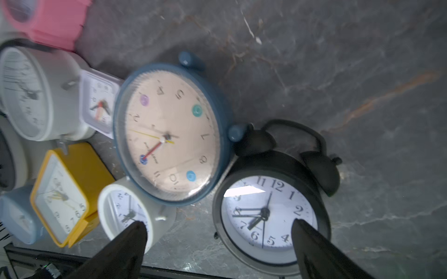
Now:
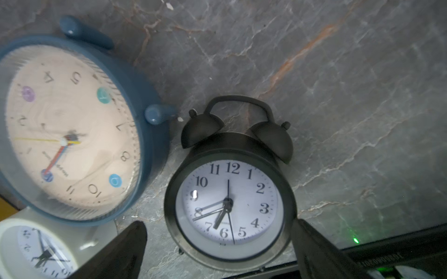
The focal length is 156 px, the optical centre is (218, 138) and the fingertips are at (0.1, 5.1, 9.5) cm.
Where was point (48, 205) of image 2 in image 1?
[141, 181]
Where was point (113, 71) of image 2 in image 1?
[211, 96]
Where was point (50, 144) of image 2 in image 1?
[151, 138]
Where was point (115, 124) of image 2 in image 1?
[201, 133]
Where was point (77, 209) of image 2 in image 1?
[158, 189]
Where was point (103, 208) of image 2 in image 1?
[177, 194]
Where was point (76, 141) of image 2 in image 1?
[170, 140]
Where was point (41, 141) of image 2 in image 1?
[145, 135]
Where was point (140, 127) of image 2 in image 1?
[223, 142]
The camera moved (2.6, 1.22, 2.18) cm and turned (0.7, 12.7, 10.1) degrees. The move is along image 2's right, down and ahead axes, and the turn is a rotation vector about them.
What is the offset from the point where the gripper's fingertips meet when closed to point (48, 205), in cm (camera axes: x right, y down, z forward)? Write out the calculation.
Match in image 1: (141, 181)
Lens distortion: small
Corrected for the turn = (141, 181) rotated by (-0.7, -12.7, -10.1) degrees = (103, 208)
Parallax in x = 103 - 48 = 55 px
Pixels from centre = 103 - 218 = -115 px
Depth = (focal length · move right - pixels from centre · move ahead) / parallax = (156 · 2.6 - (-115) · 2.18) / 55 = (405.6 - (-250.7)) / 55 = 656.3 / 55 = 11.9 cm
Right of the camera ≈ -13.0 cm
Down from the camera ≈ 4.8 cm
From the fingertips = (right, down, depth) - fingertips = (-13.0, 4.8, 11.9) - (0.1, 5.1, 9.5) = (-13.1, -0.3, 2.4) cm
If I closed now, would that point be between the fingertips? no
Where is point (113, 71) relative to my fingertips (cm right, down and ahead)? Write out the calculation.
Match in image 1: (211, 96)
Lens distortion: small
Corrected for the turn = (211, 96) rotated by (-0.7, -12.7, -10.1) degrees = (168, 101)
Parallax in x = 168 - 113 = 55 px
Pixels from centre = 168 - 218 = -50 px
Depth = (focal length · move right - pixels from centre · move ahead) / parallax = (156 · 2.6 - (-50) · 2.18) / 55 = (405.6 - (-109)) / 55 = 514.6 / 55 = 9.4 cm
Right of the camera ≈ -6.3 cm
Down from the camera ≈ -3.8 cm
From the fingertips = (right, down, depth) - fingertips = (-6.3, -3.8, 9.4) - (0.1, 5.1, 9.5) = (-6.4, -8.9, -0.1) cm
If I closed now, would that point be between the fingertips? no
